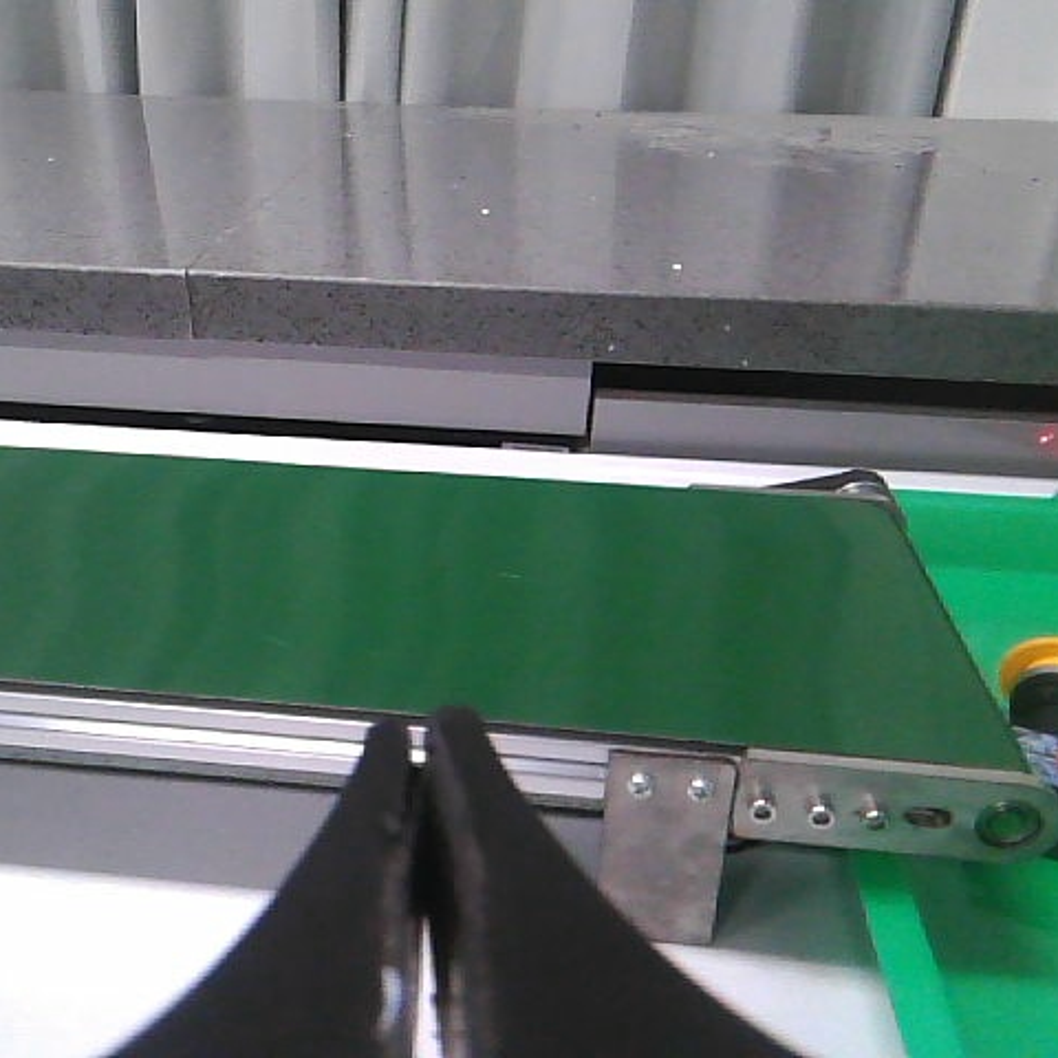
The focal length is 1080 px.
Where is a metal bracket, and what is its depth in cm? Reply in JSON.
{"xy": [666, 834], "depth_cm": 30.0}
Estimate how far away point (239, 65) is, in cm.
116.8
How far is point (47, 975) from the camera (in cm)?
30.8
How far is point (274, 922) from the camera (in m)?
0.076
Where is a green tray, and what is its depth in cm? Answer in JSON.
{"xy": [970, 970], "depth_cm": 30.7}
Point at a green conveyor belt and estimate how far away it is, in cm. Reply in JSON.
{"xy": [309, 574], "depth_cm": 36.3}
